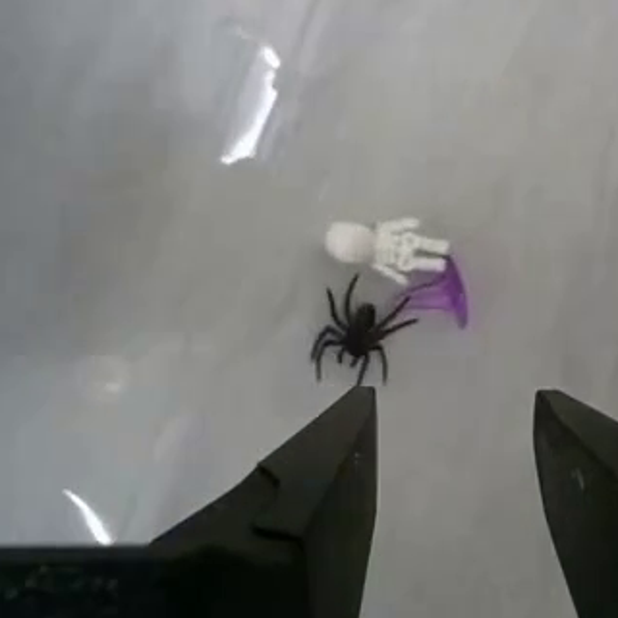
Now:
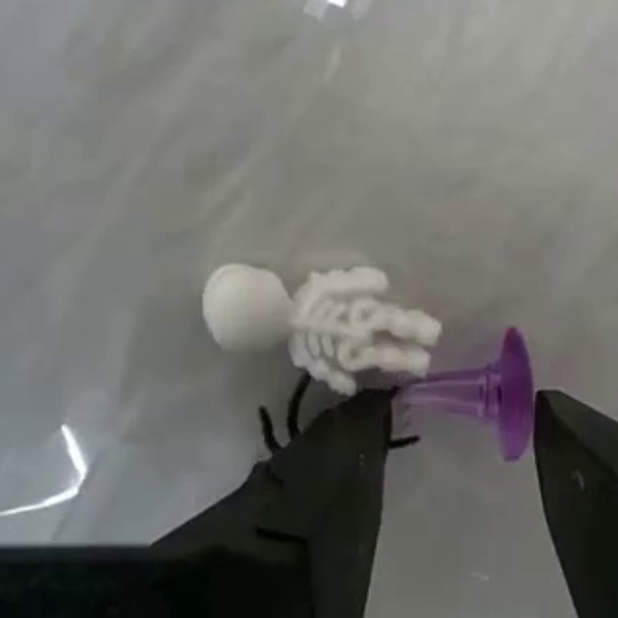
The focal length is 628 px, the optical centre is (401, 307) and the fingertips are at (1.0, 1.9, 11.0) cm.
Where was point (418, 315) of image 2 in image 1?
[436, 239]
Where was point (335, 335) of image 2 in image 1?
[395, 253]
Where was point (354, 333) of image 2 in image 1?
[404, 251]
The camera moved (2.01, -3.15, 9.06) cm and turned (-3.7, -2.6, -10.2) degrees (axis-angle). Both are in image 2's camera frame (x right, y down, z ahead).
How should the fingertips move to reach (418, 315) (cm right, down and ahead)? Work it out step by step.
Same point in image 1: (436, 239)
Lens distortion: small
Corrected for the turn = (436, 239) rotated by (3.7, 2.6, 10.2) degrees = (480, 207)
Disparity in y = 207 − 315 = -108 px
Pixels from centre = 207 − 307 = -100 px
Depth = (focal length × move down − pixels from centre × move ahead) / disparity = (628 × (-3.15) − (-100) × 9.06) / (-108) = (-1978.2 − (-906)) / (-108) = -1072.2 / (-108) = 9.9 cm
Right of the camera = (x − centre x) × depth / focal length = (418 − 401) × 9.9 / 628 = 0.3 cm
Down from the camera = (y − centre y) × depth / focal length = (315 − 307) × 9.9 / 628 = 0.1 cm
From the fingertips = (right, down, depth) − fingertips = (0.3, 0.1, 9.9) − (1.0, 1.9, 11.0) = (-0.7, -1.8, -1.1) cm
Between the fingers? no
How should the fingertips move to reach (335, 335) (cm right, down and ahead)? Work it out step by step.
Same point in image 1: (395, 253)
Lens distortion: small
Corrected for the turn = (395, 253) rotated by (3.7, 2.6, 10.2) degrees = (437, 214)
Disparity in y = 214 − 335 = -121 px
Pixels from centre = 214 − 307 = -93 px
Depth = (focal length × move down − pixels from centre × move ahead) / disparity = (628 × (-3.15) − (-93) × 9.06) / (-121) = (-1978.2 − (-842.58)) / (-121) = -1135.62 / (-121) = 9.4 cm
Right of the camera = (x − centre x) × depth / focal length = (335 − 401) × 9.4 / 628 = -1.0 cm
Down from the camera = (y − centre y) × depth / focal length = (335 − 307) × 9.4 / 628 = 0.4 cm
From the fingertips = (right, down, depth) − fingertips = (-1.0, 0.4, 9.4) − (1.0, 1.9, 11.0) = (-2.0, -1.5, -1.6) cm
Between the fingers? no
